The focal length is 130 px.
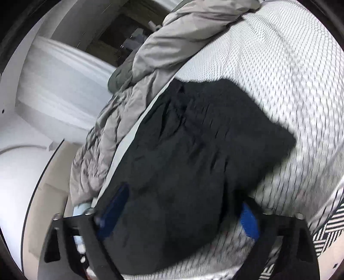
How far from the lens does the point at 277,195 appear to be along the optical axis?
7.6 centimetres

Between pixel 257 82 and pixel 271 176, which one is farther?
pixel 257 82

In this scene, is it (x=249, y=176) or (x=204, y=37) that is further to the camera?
(x=204, y=37)

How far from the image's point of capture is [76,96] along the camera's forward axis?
1.68 metres

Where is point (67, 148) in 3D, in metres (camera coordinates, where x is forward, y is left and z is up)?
(1.773, 1.948, -0.017)

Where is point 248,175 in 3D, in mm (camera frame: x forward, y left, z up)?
(100, -61, -24)

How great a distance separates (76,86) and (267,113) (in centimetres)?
251.1

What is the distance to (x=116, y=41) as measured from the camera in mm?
2958

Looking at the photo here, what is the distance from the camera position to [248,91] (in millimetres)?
144

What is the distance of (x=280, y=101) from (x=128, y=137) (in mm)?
646

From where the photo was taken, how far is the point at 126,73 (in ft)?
2.06

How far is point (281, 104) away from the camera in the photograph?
10.2cm

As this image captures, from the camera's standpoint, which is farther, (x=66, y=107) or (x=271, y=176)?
(x=66, y=107)

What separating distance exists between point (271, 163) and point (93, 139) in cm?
118.8

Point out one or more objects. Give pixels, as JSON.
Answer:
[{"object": "pants", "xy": [193, 140]}]

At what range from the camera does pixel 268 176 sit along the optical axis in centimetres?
8.8

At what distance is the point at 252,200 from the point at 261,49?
0.762 feet

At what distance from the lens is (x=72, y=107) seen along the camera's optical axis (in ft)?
5.65
